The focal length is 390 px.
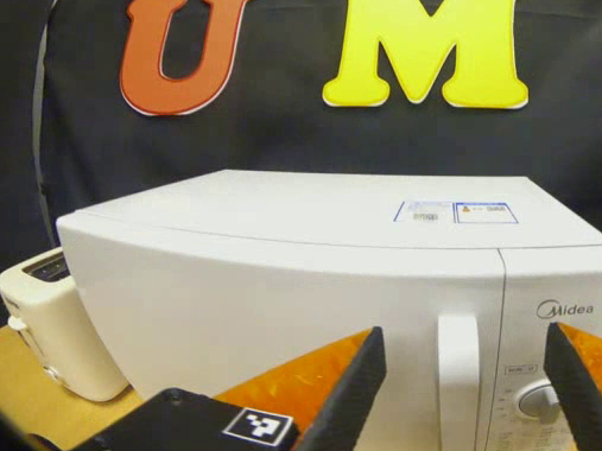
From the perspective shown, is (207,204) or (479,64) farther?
(479,64)

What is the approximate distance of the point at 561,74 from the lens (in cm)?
43.6

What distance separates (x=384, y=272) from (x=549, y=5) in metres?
0.595

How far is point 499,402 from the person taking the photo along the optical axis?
197 millimetres

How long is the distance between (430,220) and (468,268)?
7.7cm

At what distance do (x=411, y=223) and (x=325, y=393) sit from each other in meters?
0.160

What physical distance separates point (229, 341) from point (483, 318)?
0.153 metres

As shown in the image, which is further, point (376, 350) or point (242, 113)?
point (242, 113)

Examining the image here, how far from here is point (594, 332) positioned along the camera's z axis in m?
0.159

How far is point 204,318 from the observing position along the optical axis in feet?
0.763

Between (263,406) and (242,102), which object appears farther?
(242,102)

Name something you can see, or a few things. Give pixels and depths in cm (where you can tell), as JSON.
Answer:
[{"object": "white toaster", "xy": [54, 322]}, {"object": "round knob", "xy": [539, 402], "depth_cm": 18.7}, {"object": "microwave", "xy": [344, 307], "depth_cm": 19.0}, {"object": "tall white handle", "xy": [458, 391]}]

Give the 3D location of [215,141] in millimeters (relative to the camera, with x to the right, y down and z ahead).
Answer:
(-159, -154, 651)

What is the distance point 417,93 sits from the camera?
0.531 meters

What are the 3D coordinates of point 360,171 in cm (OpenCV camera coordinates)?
(9.3, -9.7, 59.2)

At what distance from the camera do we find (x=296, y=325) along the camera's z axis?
8.19 inches

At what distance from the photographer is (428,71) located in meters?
0.518

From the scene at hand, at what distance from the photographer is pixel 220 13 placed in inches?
23.73
